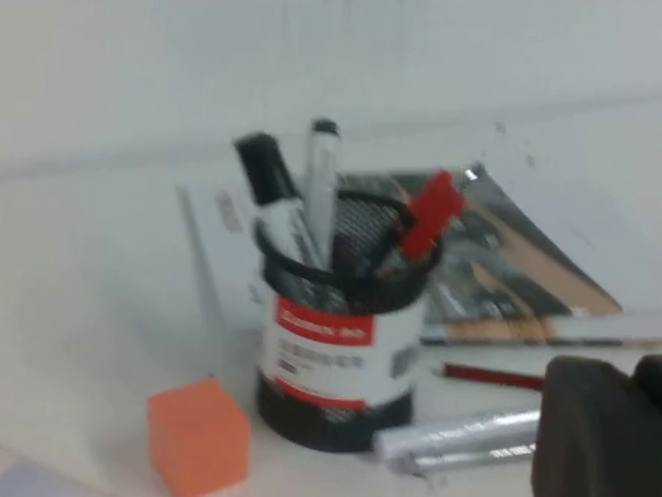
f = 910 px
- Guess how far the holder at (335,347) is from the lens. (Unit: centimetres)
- 43.8 centimetres.
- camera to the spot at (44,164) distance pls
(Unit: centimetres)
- 70.6 centimetres.
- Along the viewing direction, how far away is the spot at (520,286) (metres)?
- 0.621 metres.
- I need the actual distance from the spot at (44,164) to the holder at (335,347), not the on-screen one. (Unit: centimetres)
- 37.0 centimetres.
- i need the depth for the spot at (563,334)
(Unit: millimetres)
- 571 millimetres.
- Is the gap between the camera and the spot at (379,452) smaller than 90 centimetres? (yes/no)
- Yes.
